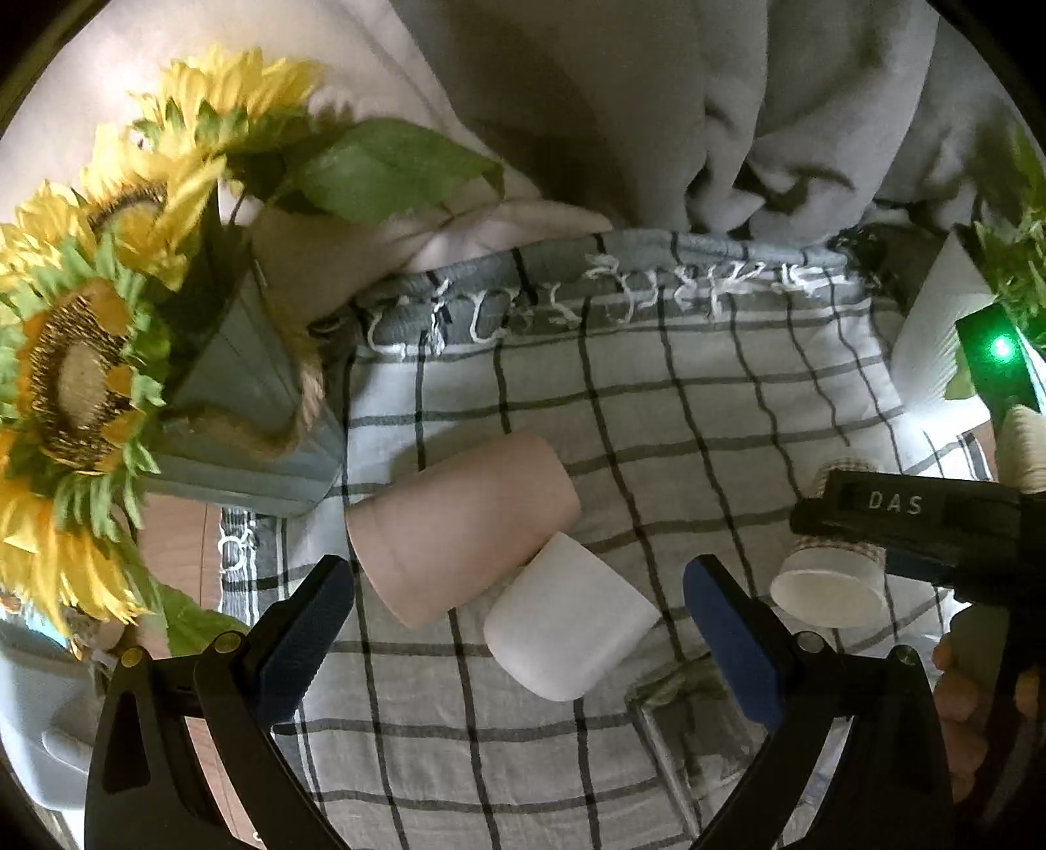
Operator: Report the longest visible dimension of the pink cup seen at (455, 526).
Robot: Somewhere around 105 millimetres.
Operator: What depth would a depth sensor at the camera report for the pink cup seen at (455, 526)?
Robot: Maybe 177 millimetres.
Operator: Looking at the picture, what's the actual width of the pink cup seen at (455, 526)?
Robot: Maybe 64 millimetres.
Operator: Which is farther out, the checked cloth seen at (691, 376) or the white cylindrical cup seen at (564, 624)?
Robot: The checked cloth, by depth.
